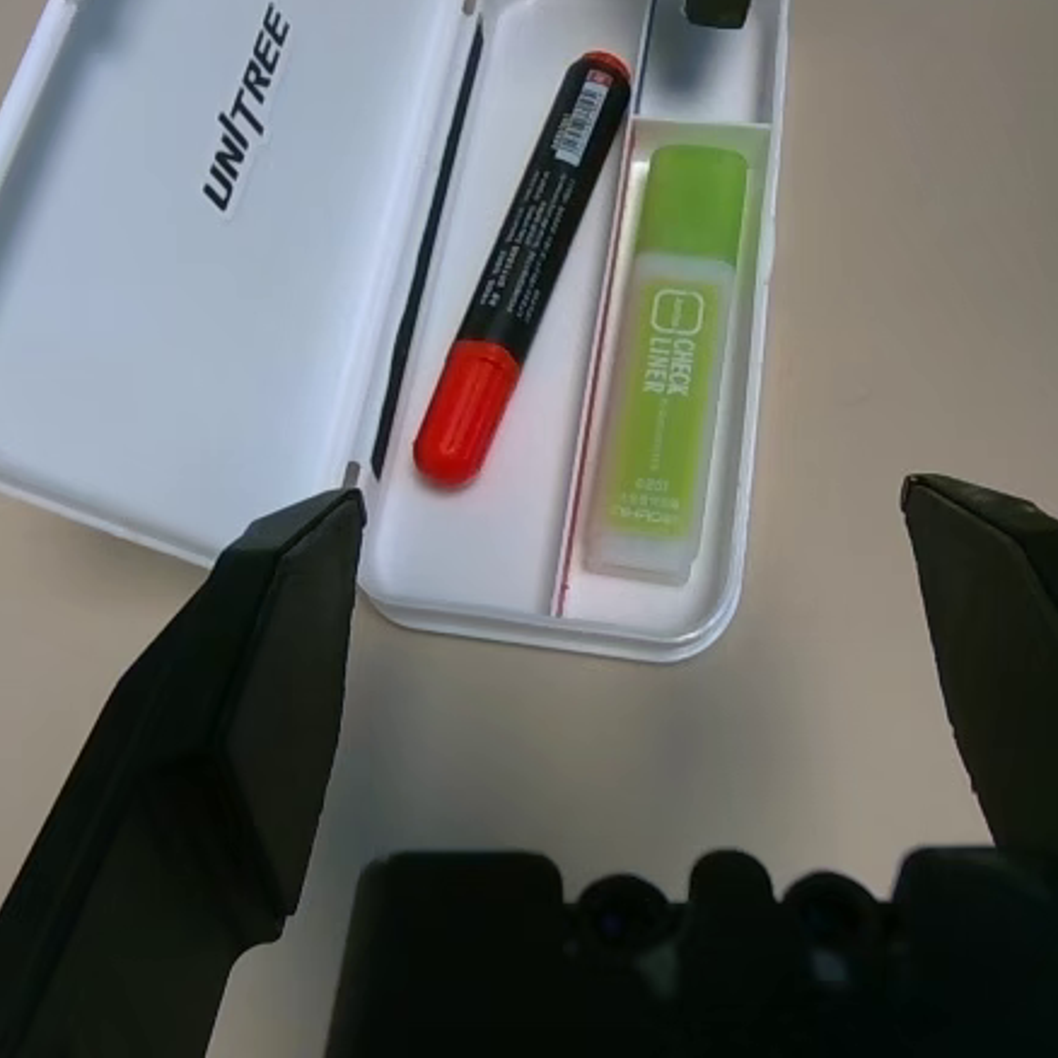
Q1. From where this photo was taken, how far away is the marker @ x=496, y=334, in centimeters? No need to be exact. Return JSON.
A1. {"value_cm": 22}

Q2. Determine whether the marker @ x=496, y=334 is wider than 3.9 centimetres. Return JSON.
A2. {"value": false}

